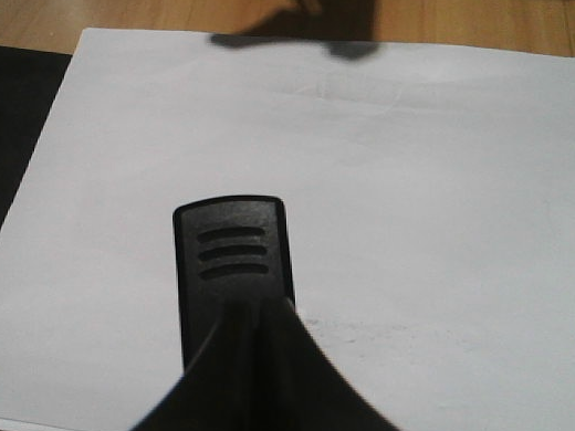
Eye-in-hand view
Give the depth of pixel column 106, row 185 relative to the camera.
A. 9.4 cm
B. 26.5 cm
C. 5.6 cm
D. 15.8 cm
B. 26.5 cm
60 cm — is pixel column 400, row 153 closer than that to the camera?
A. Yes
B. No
A. Yes
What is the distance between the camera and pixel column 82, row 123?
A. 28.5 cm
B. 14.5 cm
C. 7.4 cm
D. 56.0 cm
A. 28.5 cm
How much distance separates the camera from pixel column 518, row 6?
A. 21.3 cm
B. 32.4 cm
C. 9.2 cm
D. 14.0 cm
B. 32.4 cm
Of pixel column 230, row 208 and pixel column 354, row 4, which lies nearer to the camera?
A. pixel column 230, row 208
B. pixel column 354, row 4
A. pixel column 230, row 208
